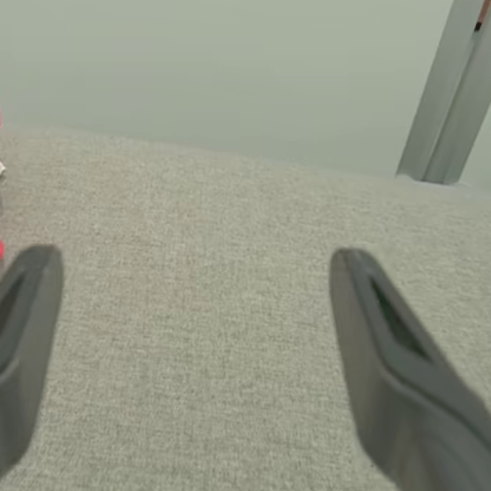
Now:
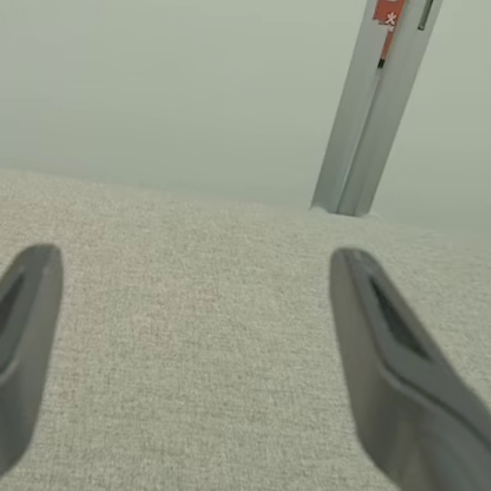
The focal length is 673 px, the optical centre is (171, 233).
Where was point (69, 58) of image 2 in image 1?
[148, 17]
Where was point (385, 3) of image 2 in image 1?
out of view
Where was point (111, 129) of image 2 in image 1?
[189, 91]
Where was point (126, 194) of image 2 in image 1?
[220, 160]
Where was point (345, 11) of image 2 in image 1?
out of view
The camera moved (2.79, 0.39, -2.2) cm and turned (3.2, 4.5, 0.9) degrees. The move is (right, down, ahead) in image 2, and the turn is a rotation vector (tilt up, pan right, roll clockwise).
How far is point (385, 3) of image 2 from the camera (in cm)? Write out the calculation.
In image 1: out of view, so can't triangulate
Depth ≈ 71.2 cm
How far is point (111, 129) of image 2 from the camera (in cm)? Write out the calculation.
In image 1: (189, 91)
Lens distortion: small
Without the rotation = (189, 91) rotated by (-3.2, -4.5, -0.9) degrees = (134, 130)
Parallax in x = 134 - 111 = 23 px
Pixels from centre = 134 - 171 = -37 px
Depth = (focal length × move right - pixels from centre × move ahead) / parallax = (673 × 2.79 - (-37) × (-2.2)) / 23 = (1877.67 - 81.4) / 23 = 1796.27 / 23 = 78.1 cm
